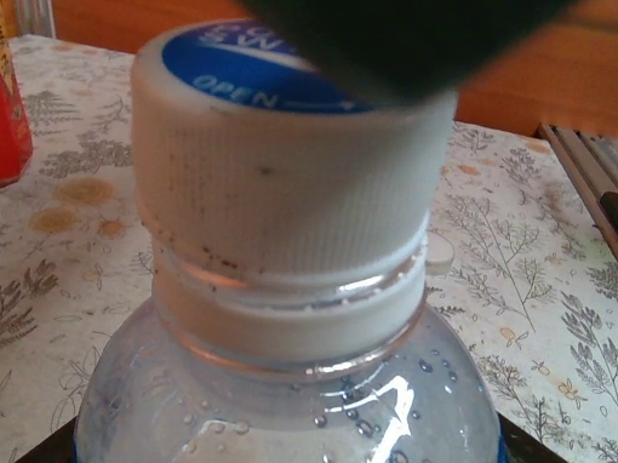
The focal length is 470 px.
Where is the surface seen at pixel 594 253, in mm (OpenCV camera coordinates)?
(216, 17, 369)

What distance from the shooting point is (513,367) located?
0.251 m

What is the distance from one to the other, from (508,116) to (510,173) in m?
0.193

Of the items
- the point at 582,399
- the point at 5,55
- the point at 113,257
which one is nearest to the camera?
the point at 582,399

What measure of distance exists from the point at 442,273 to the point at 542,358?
78 mm

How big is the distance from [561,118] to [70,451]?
0.692 meters

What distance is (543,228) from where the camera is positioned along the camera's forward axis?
39.1 cm

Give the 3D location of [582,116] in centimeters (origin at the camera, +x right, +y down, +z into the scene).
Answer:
(34.5, -14.4, 62.4)

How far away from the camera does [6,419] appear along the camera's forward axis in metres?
0.176

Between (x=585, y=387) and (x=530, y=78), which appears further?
(x=530, y=78)

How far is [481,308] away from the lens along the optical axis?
0.949ft

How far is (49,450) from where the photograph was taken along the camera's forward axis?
61mm

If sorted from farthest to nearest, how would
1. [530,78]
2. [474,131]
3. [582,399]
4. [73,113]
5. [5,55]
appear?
[530,78] → [474,131] → [73,113] → [5,55] → [582,399]

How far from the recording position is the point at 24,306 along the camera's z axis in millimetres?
228

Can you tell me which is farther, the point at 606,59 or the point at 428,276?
the point at 606,59

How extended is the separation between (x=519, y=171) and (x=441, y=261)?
0.231m

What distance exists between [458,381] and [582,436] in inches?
7.75

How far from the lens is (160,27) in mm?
663

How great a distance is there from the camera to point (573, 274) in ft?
1.113

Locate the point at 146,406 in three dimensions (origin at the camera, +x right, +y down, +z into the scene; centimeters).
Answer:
(-2.1, 2.3, 5.9)

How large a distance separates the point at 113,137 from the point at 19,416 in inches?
11.21

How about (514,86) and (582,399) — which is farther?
(514,86)

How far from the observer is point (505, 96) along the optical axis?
0.625 meters
